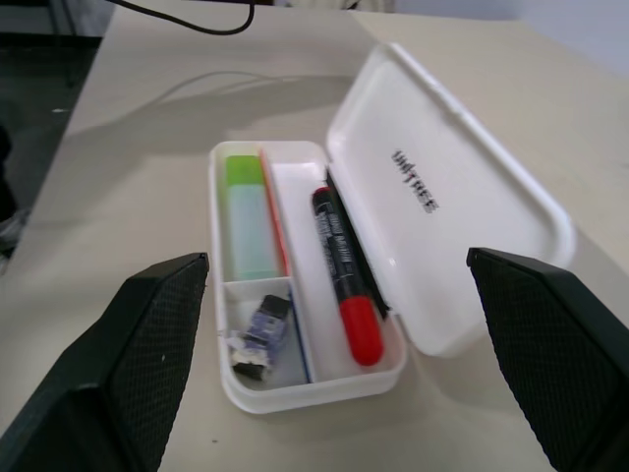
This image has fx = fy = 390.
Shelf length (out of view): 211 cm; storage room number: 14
[request] Depth reading at the red marker at pixel [346, 275]?
[reply] About 0.205 metres.
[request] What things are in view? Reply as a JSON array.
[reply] ["white pencil case with open lid", "black and red marker", "green-topped translucent item", "thin orange-red stick", "small dark blue and white item", "black cable", "black gripper fingers", "table"]
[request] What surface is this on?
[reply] A pale beige tabletop
[request] Point [534, 241] and point [159, 439]: which one is nearer to the camera?
[reply] Point [159, 439] is closer to the camera.
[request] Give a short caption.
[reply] An open white case holding a marker and other small items sits on a table between two gripper fingers.
[request] Less than 0.5 metres between the lens and the point at pixel [247, 217]? Answer yes or no.
[reply] Yes.
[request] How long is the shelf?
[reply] 211 cm
